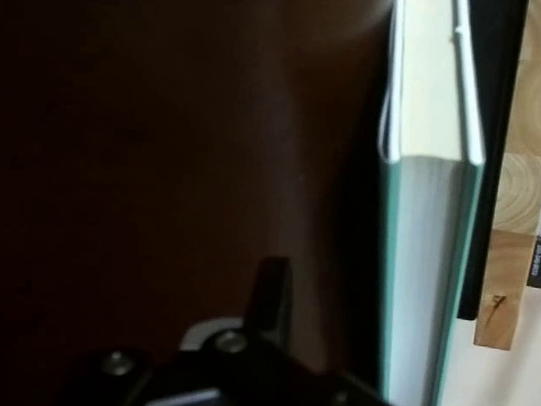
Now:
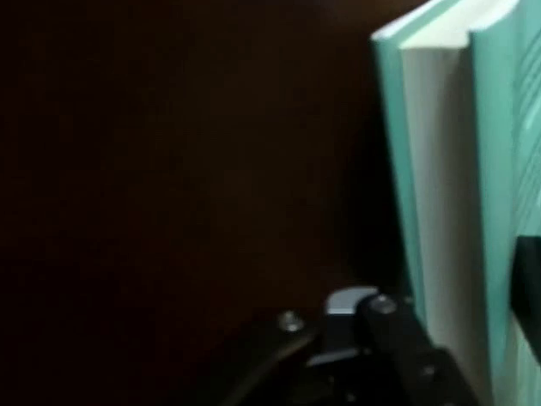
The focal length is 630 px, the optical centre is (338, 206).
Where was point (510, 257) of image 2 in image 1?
moved
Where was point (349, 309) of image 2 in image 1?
on the gripper
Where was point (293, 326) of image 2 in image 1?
on the gripper
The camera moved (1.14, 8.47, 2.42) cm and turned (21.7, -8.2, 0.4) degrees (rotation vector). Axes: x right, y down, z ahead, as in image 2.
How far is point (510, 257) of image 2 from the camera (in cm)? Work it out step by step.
Match in image 1: it moved, so can't triangulate
Estimated depth ~ 15.8 cm
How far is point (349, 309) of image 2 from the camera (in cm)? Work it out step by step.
Match in image 1: it moves with the camera, so can't triangulate
Estimated depth ~ 14.5 cm
